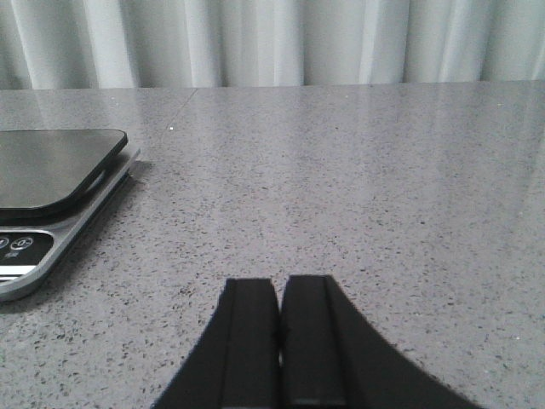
[request] The spot at pixel (170, 24) — depth? (in millimetres) Answer in JSON.
[reply] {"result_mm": 659}
[request] What distance is the spot at pixel (479, 334) from the camera at? (in millimetres) Answer in JSON.
[reply] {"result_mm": 209}
[request] quick q: the spot at pixel (306, 326) under 170 mm from the cam? Answer in JSON.
[reply] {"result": true}
[request] depth from camera for the spot at pixel (442, 332)
(in millimetres) Answer in JSON.
[reply] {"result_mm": 211}
[request] Please report the distance between the lens and the spot at pixel (264, 166). (in millimetres) Answer in JSON.
[reply] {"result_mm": 394}
[request] Say the depth of the spot at pixel (543, 341). (in millimetres) Answer in JSON.
[reply] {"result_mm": 204}
